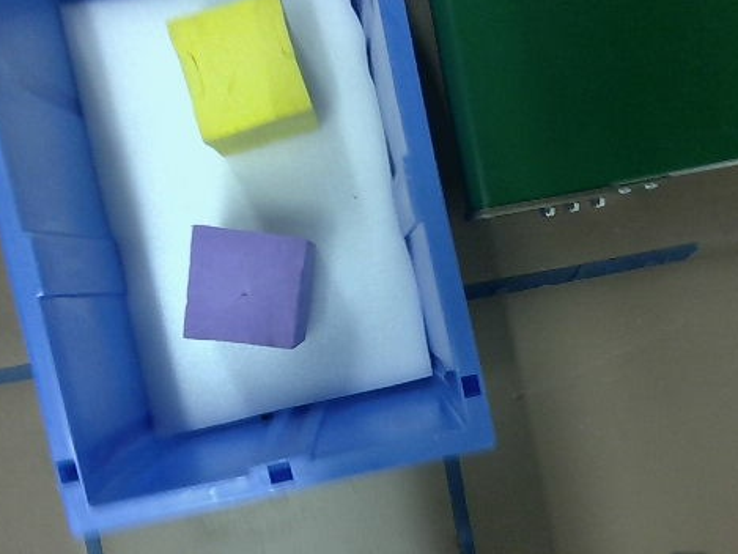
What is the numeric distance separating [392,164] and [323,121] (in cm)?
4.8

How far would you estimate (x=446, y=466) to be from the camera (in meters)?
0.445

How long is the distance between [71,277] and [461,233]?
0.222m

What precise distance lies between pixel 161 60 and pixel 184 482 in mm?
237

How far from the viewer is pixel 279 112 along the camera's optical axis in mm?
373

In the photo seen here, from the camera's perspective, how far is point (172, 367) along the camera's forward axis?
410 millimetres

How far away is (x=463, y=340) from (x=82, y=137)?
0.238 m

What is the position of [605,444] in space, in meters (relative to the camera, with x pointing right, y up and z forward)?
(0.147, -0.104, 0.444)

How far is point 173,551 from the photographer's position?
44.4 centimetres

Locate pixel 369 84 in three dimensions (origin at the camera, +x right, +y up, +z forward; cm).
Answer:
(0.0, 10.9, 41.9)

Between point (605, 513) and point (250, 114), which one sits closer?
point (250, 114)

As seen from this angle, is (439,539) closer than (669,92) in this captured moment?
No

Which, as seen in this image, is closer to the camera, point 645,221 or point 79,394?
point 79,394

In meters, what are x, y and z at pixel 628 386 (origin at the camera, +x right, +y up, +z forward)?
(0.161, -0.068, 0.446)

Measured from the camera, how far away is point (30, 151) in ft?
1.117

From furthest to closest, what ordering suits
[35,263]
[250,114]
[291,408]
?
1. [291,408]
2. [250,114]
3. [35,263]

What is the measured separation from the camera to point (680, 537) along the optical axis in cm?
44.1

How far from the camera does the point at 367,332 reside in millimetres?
413

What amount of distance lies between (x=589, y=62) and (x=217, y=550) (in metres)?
0.354

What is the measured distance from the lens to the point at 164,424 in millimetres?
406

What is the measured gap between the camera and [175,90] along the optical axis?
0.420 metres

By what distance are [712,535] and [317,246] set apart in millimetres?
303

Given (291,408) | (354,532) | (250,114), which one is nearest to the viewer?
(250,114)
